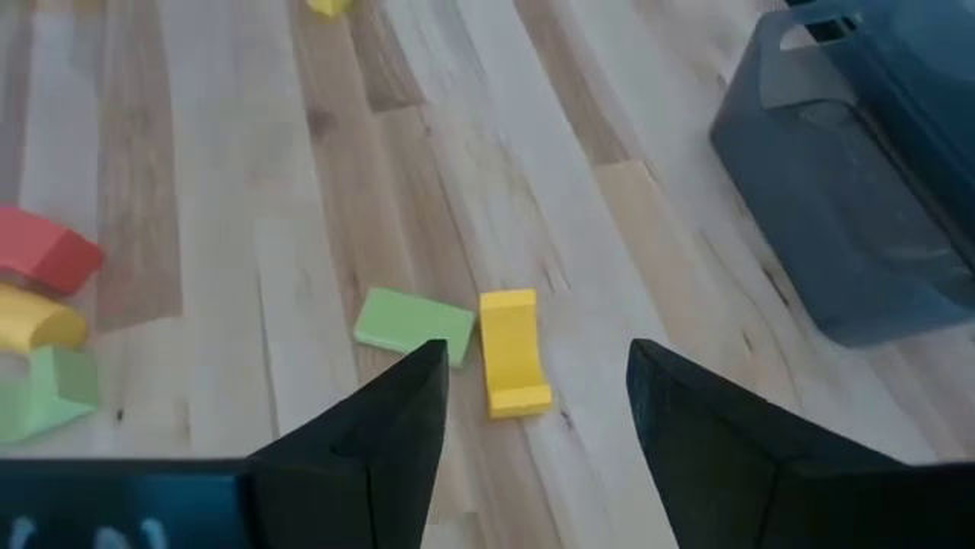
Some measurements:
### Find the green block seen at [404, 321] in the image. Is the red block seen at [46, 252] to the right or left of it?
Left

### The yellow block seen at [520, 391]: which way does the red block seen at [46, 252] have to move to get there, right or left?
Right

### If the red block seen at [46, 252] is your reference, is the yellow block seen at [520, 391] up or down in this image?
Down

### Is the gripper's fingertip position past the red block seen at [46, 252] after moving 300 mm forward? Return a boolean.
True

